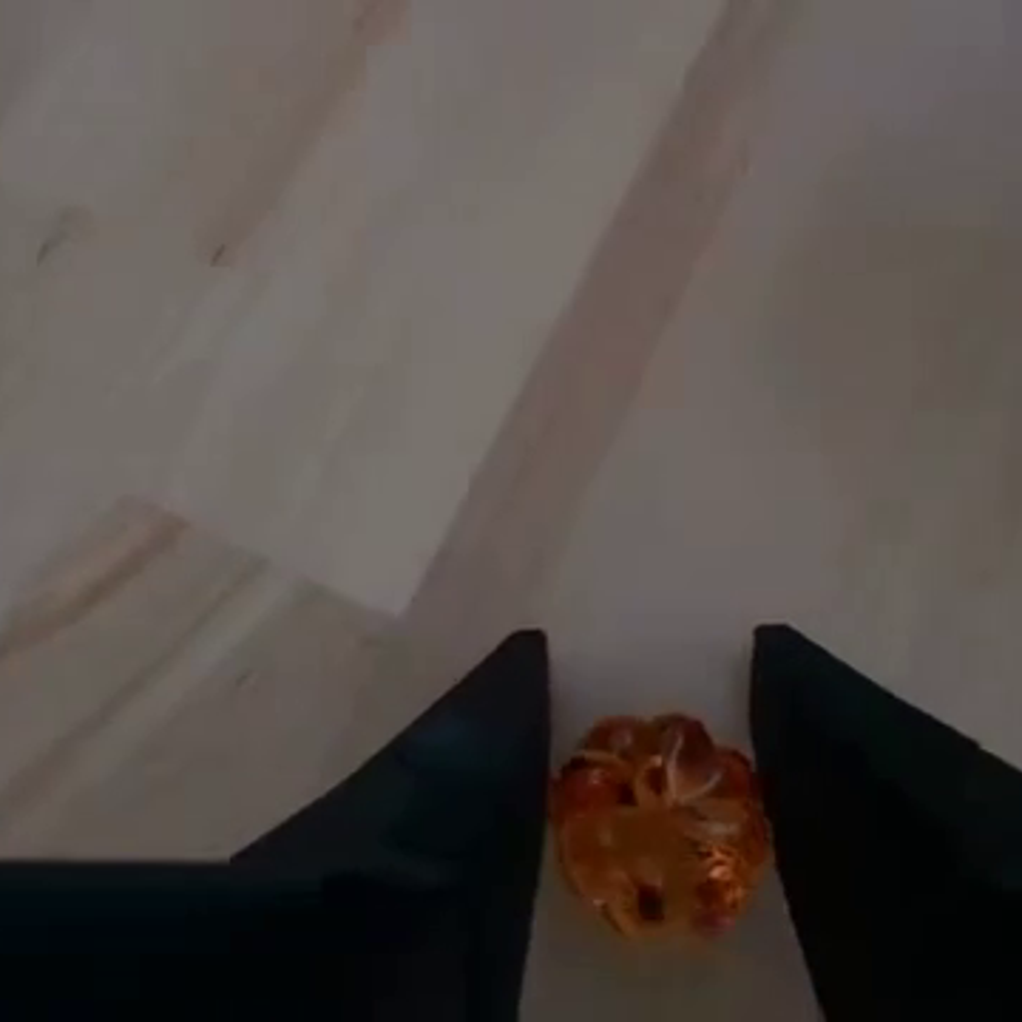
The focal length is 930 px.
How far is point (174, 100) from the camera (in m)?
0.125
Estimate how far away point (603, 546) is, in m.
0.104
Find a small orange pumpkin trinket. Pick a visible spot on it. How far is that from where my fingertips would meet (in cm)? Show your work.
Where the fingertips would meet: pixel (645, 674), depth ≈ 10.9 cm
Small orange pumpkin trinket: pixel (654, 824), depth ≈ 9.0 cm
Ahead = object depth - fingertip depth = 9.0 - 10.9 = -1.9 cm
Right of the fingertips ≈ -0.1 cm
Down from the fingertips ≈ 1.2 cm
Distance = √(ahead² + right² + down²) = √((-1.9)² + (-0.1)² + 1.2²) = 2.2 cm
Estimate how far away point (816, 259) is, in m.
0.116
